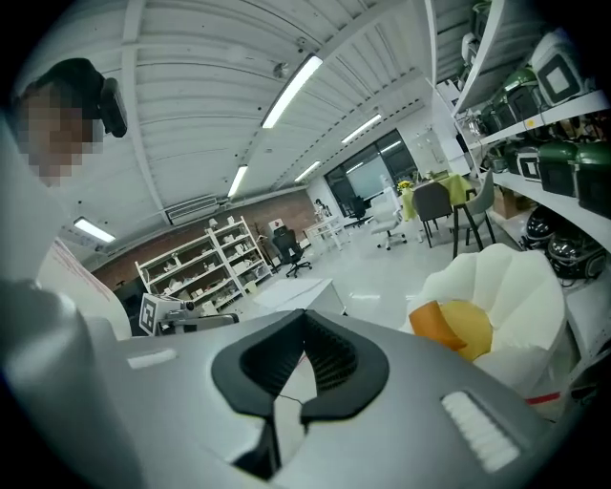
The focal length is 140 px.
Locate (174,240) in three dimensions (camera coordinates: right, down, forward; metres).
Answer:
(-3.597, 0.001, 3.154)

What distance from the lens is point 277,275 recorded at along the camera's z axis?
13.162ft

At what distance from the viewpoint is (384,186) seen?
4.298 m

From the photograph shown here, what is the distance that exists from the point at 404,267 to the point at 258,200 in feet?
14.873

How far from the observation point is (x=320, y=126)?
2.862 m

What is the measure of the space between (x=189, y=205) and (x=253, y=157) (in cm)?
200.2

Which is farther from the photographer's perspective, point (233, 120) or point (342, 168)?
point (342, 168)

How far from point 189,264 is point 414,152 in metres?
6.813

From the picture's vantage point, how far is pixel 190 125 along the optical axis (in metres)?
1.308

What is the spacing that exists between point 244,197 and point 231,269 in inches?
93.46

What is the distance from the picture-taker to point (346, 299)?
1.590 meters

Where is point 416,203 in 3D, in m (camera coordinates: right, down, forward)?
(1.256, -0.413, 1.397)

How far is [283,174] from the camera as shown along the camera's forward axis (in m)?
4.723

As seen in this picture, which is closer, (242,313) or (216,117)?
(216,117)

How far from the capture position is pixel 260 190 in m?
4.826

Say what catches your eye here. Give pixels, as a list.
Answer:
- orange pillow [438,328]

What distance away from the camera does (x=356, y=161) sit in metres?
4.619

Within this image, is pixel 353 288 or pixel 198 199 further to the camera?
pixel 198 199
